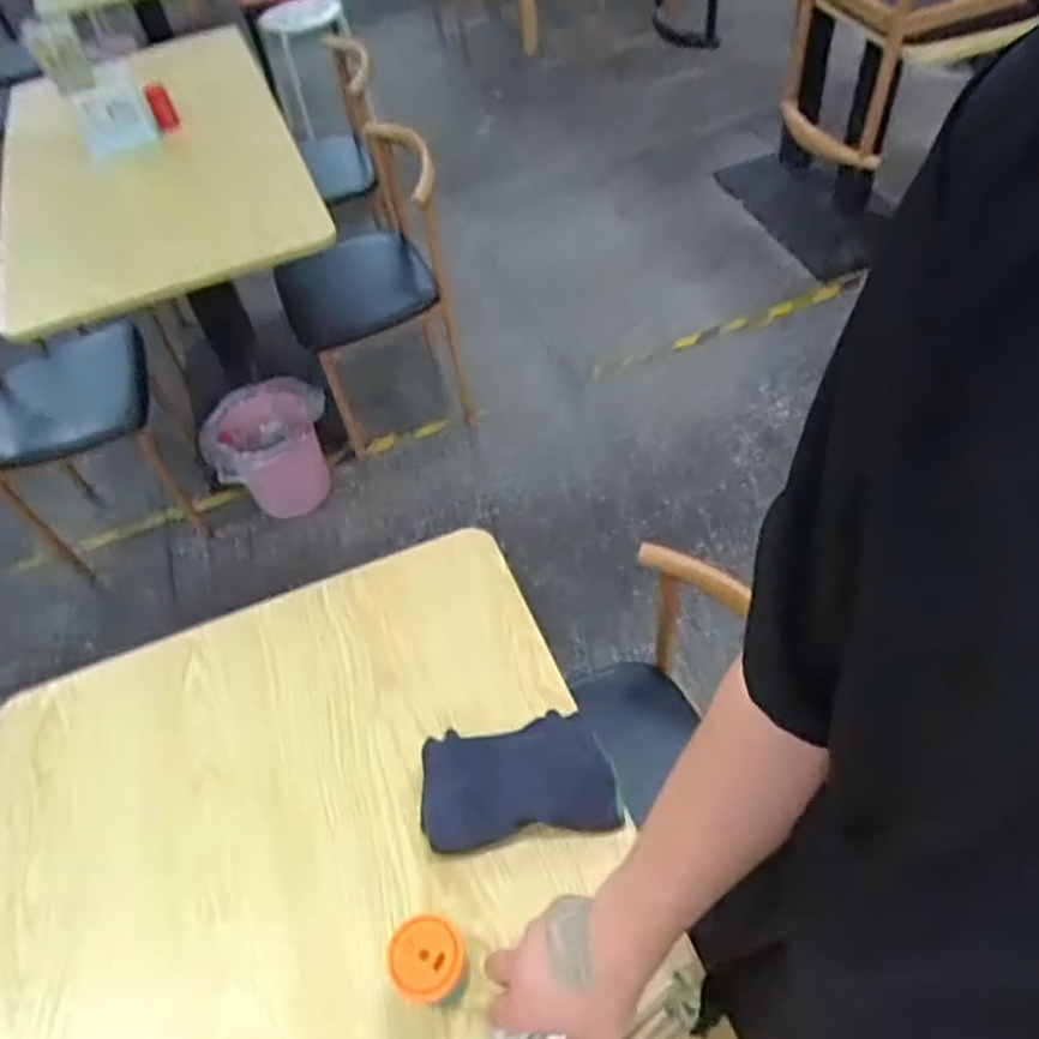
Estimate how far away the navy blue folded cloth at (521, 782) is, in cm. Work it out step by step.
Edge pixels: (420, 798), (612, 768)
Real size ≈ 17.9 cm
Size in pixels = √((612 − 420)² + (798 − 768)²) = 194 px
Focal length ≈ 790 px
Distance from the camera = focal length × real size / size in pixels = 790 × 17.9 / 194 = 72.9 cm
